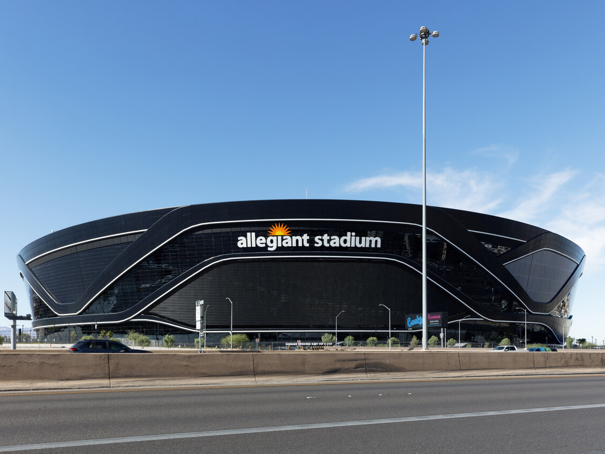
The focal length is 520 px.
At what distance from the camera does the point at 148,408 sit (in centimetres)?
1142

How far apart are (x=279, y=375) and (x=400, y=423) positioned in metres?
8.18

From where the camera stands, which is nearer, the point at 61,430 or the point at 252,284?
the point at 61,430

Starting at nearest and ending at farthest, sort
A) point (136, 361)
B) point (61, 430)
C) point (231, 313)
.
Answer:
1. point (61, 430)
2. point (136, 361)
3. point (231, 313)

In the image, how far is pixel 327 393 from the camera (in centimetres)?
1434

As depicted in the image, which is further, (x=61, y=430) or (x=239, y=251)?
(x=239, y=251)

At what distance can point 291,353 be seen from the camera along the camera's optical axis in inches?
697

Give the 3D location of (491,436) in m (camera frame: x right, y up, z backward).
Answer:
(3.09, -3.42, -8.54)

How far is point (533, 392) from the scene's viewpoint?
14.8 m

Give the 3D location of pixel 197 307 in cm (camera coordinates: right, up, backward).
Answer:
(-698, -537, -3473)

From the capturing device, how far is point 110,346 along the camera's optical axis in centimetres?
3037

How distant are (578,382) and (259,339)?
63265 millimetres

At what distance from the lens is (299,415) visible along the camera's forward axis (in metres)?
10.6

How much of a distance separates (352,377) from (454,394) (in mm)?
4597

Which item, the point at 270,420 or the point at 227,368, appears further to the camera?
the point at 227,368

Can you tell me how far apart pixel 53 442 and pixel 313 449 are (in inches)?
158

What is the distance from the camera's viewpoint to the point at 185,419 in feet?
33.1

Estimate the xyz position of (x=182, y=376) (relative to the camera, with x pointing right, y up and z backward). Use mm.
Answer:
(-3773, -4691, -16362)

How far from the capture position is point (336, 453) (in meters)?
7.38

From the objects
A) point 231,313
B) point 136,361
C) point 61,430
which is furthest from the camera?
point 231,313

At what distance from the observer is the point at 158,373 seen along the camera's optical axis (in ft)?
53.2

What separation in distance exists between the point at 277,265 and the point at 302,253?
4117 mm

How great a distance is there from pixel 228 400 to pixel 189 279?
68966 millimetres
